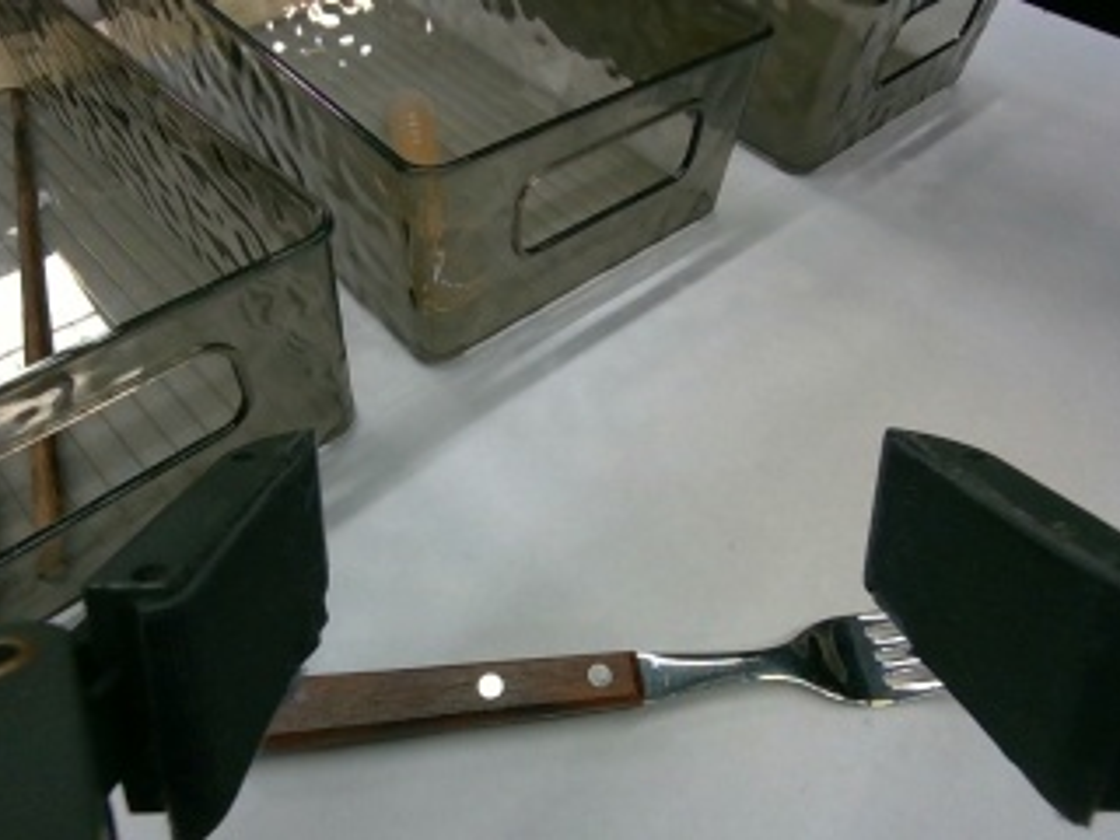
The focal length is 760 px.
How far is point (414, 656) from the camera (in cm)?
19.5
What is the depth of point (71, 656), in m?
0.062
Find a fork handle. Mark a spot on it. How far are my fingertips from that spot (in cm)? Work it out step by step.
Where the fingertips would meet: pixel (603, 471), depth ≈ 11.4 cm
Fork handle: pixel (344, 708), depth ≈ 17.8 cm
Forward = object depth - fingertip depth = 17.8 - 11.4 = 6.4 cm
Right of the fingertips ≈ -5.5 cm
Down from the fingertips ≈ 6.0 cm
Distance = √(forward² + right² + down²) = √(6.4² + (-5.5)² + 6.0²) = 10.4 cm
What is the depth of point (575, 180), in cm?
32.2
